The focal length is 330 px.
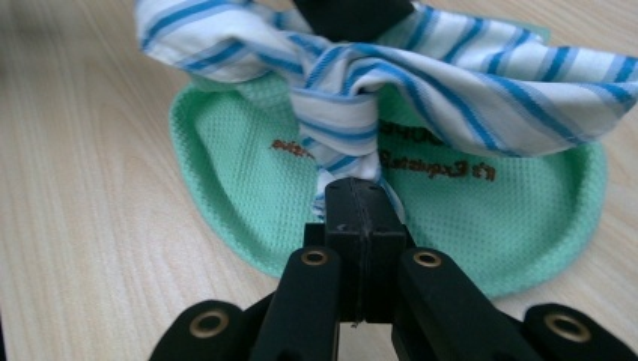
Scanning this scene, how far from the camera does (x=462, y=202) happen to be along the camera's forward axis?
13.4 cm

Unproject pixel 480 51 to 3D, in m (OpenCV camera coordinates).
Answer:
(0.052, -0.041, 0.104)

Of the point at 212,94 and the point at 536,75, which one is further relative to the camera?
the point at 212,94

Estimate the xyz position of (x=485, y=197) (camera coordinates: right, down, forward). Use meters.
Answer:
(0.069, 0.007, 0.134)

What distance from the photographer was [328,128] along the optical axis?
0.110 m

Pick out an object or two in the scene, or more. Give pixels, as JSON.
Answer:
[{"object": "mint-green mesh cloth", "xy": [249, 196]}]

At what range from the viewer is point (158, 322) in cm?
12.5

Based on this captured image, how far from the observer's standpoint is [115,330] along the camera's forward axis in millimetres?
126

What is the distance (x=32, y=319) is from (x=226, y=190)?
0.302 feet

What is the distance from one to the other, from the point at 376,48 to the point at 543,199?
0.094m

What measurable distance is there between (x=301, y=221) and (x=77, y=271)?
0.322 feet

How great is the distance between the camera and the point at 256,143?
6.18 inches

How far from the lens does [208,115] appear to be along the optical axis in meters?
0.166

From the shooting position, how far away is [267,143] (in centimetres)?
15.6

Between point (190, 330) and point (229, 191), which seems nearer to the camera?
point (190, 330)

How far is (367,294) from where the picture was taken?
74mm

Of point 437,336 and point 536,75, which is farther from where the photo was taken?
point 536,75

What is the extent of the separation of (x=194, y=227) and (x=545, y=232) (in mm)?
142
